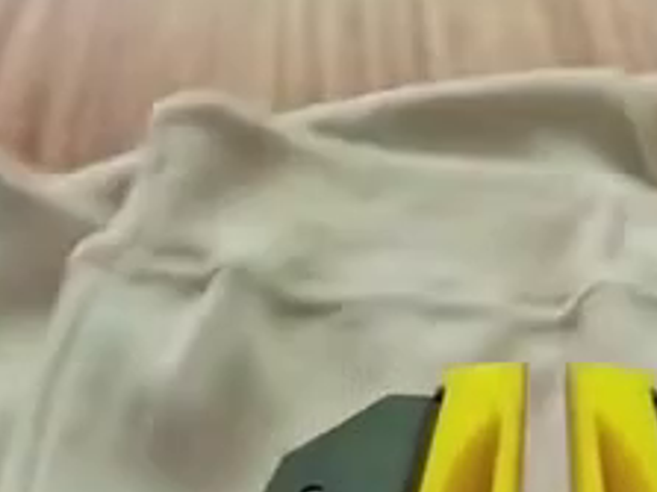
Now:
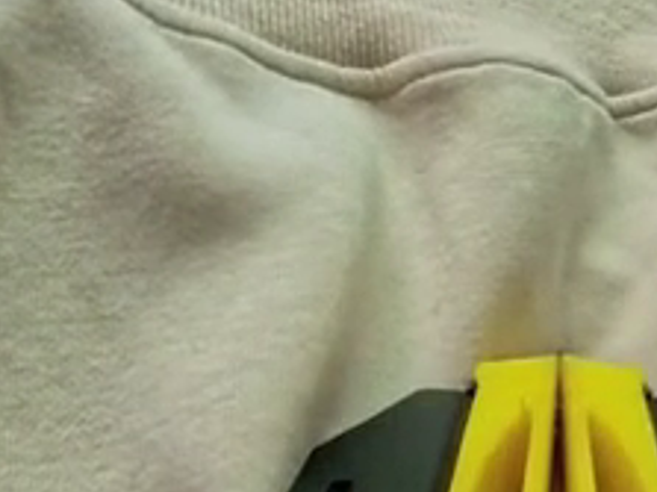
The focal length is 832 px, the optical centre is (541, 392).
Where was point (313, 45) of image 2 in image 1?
out of view
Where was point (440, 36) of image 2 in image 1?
out of view
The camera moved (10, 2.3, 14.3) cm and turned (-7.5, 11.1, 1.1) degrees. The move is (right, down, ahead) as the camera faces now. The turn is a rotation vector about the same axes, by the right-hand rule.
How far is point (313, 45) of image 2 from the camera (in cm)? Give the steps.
Same point in image 1: out of view, so can't triangulate
Depth ≈ 17.1 cm
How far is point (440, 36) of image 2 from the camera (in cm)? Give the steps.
Same point in image 1: out of view, so can't triangulate
Depth ≈ 18.8 cm
